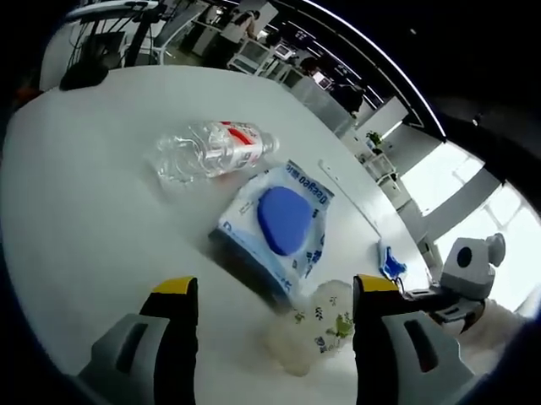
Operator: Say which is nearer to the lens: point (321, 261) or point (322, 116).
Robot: point (321, 261)
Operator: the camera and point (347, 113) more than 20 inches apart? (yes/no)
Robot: Yes
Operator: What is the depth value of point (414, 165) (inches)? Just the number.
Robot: 130.2
